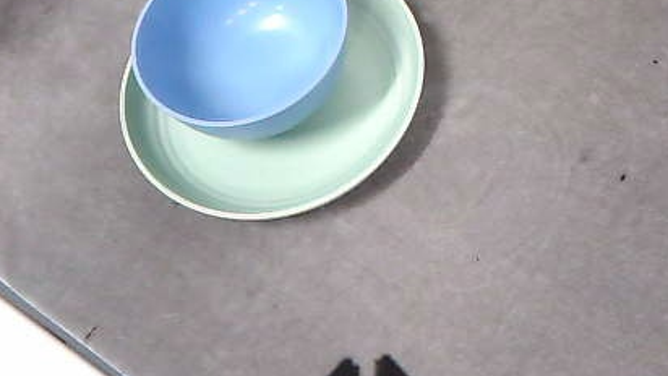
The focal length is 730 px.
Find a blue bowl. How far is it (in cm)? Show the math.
Pixel: (237, 47)
Endpoints: (133, 39), (342, 39)
Size in the image = 342 - 133 = 209 px
Physical size ≈ 12.9 cm
Distance from the camera = focal length · physical size / size in the image = 730 · 12.9 / 209 = 45.1 cm
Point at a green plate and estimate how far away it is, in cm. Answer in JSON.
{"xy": [294, 172], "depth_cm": 46.1}
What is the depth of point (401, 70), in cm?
46.9
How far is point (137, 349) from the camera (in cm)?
43.7
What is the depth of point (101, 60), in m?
0.530
